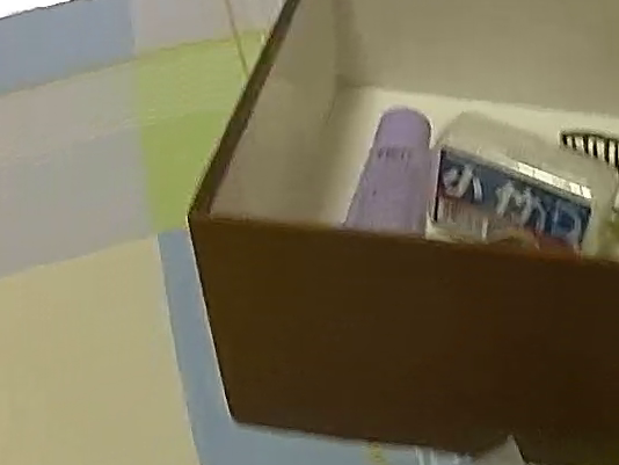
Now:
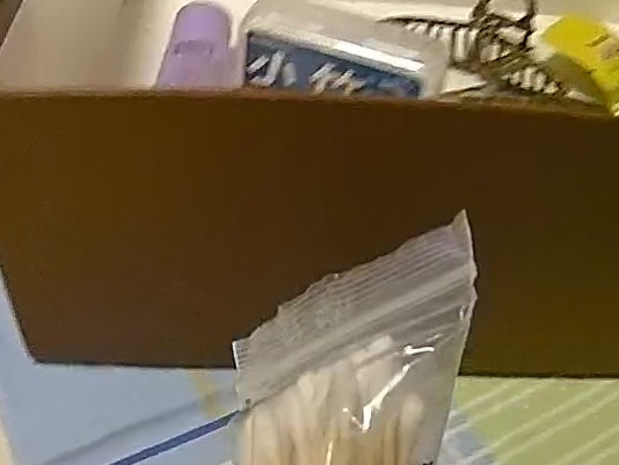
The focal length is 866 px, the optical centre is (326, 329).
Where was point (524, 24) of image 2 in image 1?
out of view
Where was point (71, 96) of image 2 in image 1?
[289, 228]
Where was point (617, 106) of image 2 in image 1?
out of view
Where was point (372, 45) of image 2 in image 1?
[550, 171]
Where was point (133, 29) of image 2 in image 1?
[343, 123]
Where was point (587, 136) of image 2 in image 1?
out of view
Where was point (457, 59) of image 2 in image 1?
out of view
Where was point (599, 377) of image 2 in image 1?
out of view
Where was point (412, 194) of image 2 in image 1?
[563, 326]
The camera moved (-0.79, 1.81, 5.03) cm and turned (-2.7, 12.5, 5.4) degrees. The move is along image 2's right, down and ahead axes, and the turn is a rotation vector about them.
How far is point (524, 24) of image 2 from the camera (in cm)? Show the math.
In image 1: out of view, so can't triangulate
Depth by eye ≈ 39.8 cm
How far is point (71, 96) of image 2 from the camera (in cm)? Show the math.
In image 1: (289, 228)
Lens distortion: too large to triangulate
Depth by eye ≈ 20.1 cm
